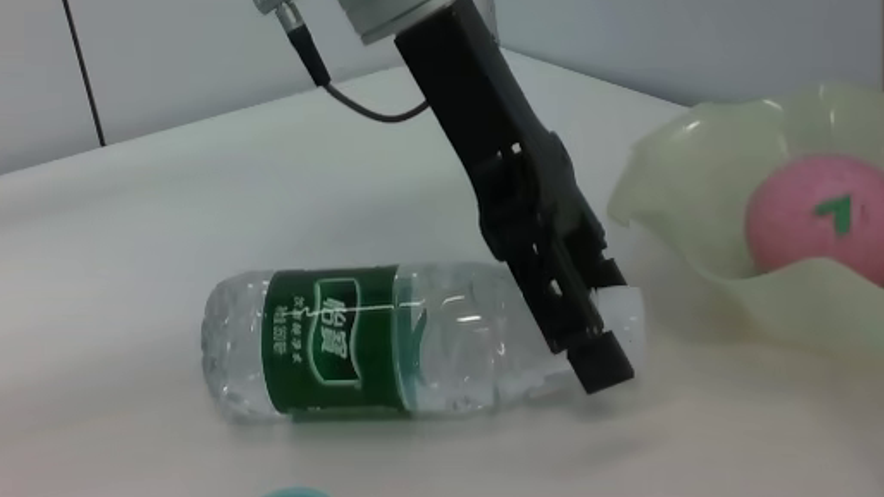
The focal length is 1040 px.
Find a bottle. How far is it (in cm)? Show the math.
Pixel: (420, 341)
Edge pixels: (384, 268), (390, 412)
Size in the image = √((390 - 384)² + (412 - 268)²) = 144 px
Physical size ≈ 5.7 cm
Depth = focal length × physical size / size in the image = 1040 × 5.7 / 144 = 41.2 cm
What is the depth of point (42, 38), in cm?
81.7
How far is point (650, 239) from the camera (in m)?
0.55
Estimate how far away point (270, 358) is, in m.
0.42
